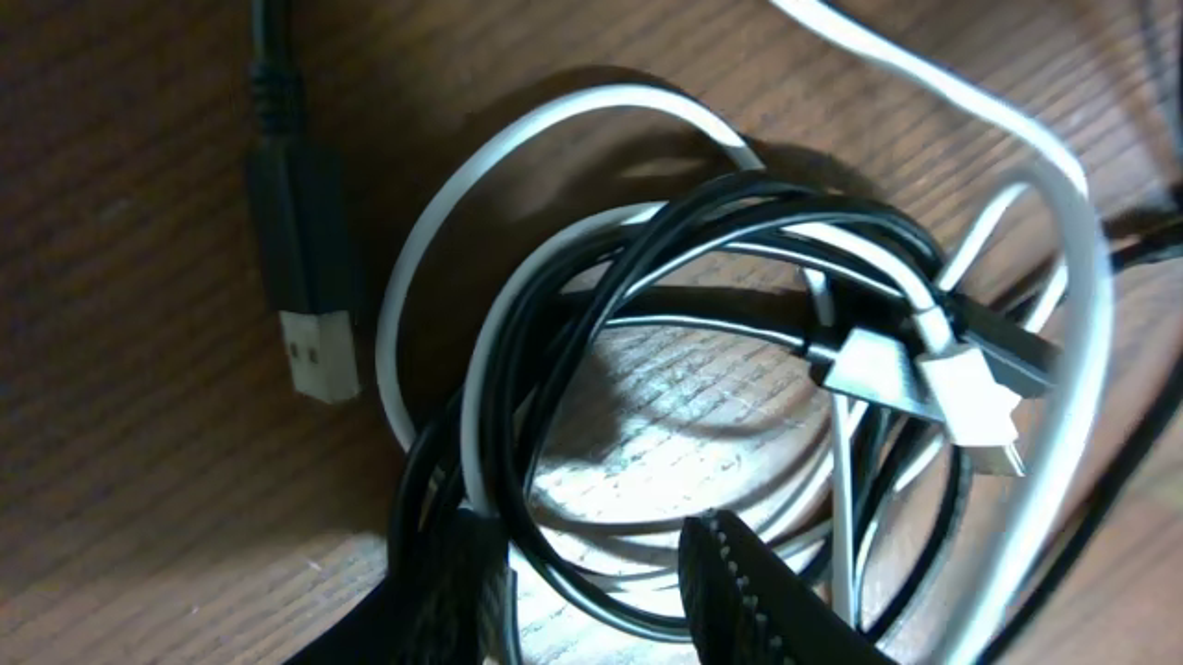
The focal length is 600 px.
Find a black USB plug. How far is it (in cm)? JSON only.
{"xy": [305, 278], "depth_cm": 7.4}
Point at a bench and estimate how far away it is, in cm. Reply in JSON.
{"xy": [111, 222], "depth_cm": 7.8}
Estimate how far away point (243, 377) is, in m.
0.088
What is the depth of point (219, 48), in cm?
7.6
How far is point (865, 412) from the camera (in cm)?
12.2
